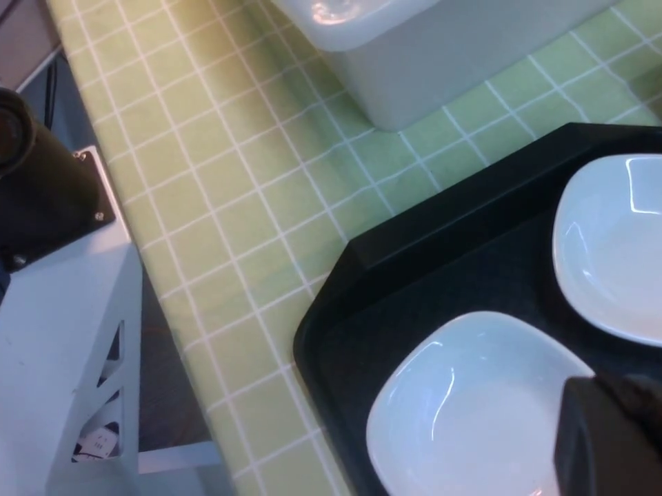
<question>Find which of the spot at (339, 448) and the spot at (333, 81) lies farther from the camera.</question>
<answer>the spot at (333, 81)</answer>
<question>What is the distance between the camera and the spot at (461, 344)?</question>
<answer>approx. 368 mm</answer>
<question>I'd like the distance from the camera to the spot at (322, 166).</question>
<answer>approx. 483 mm</answer>
